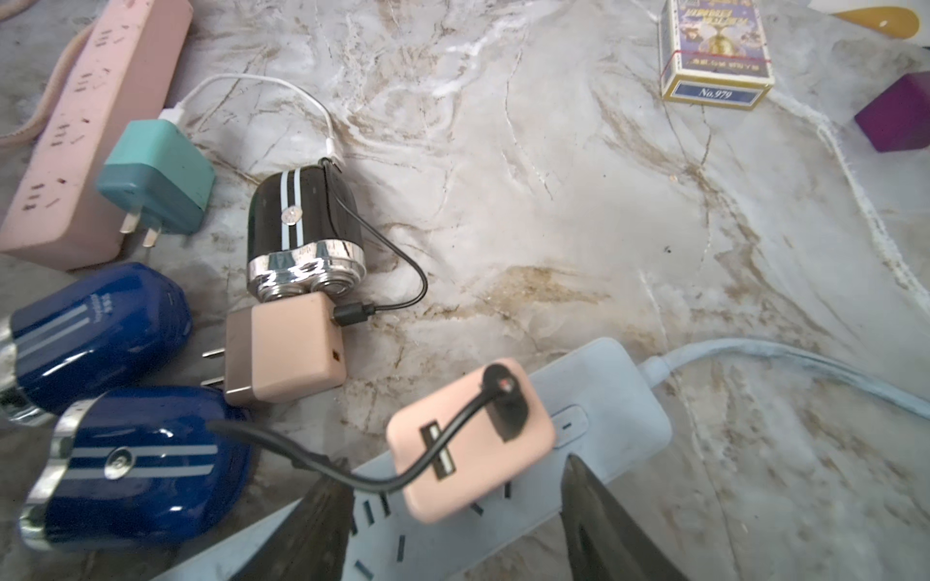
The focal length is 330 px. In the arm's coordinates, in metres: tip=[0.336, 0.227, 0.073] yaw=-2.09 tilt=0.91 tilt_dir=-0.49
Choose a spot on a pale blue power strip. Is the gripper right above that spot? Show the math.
Pale blue power strip: at (602, 404)
Spot straight below the gripper: (459, 473)
Error right in the picture ≈ 0.053 m
Error up in the picture ≈ 0.021 m
Picture right, in the arm's axes = (cos(yaw), sin(yaw)) = (cos(-2.09), sin(-2.09)) = (-0.496, -0.868)
Picture up, in the arm's axes = (-sin(yaw), cos(yaw)) = (0.868, -0.496)
Move = error right * picture right + error up * picture up = 0.053 * (-0.496, -0.868) + 0.021 * (0.868, -0.496) = (-0.008, -0.056) m
Target = tip + move = (0.336, 0.227) + (-0.008, -0.056) = (0.328, 0.171) m
Distance to move = sqrt((-0.008)^2 + (-0.056)^2) = 0.057 m
Lined up (within 0.02 m)? 0.057 >= 0.02, so no
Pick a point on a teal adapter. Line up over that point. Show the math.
Teal adapter: at (156, 174)
Spot straight below the gripper: (459, 473)
Error right in the picture ≈ -0.160 m
Error up in the picture ≈ 0.126 m
Picture right, in the arm's axes = (cos(yaw), sin(yaw)) = (cos(-2.09), sin(-2.09)) = (-0.496, -0.868)
Picture up, in the arm's axes = (-sin(yaw), cos(yaw)) = (0.868, -0.496)
Move = error right * picture right + error up * picture up = -0.160 * (-0.496, -0.868) + 0.126 * (0.868, -0.496) = (0.189, 0.076) m
Target = tip + move = (0.336, 0.227) + (0.189, 0.076) = (0.525, 0.303) m
Distance to move = sqrt(0.189^2 + 0.076^2) = 0.204 m
Lined up before the move (within 0.02 m)? 0.204 >= 0.02, so no
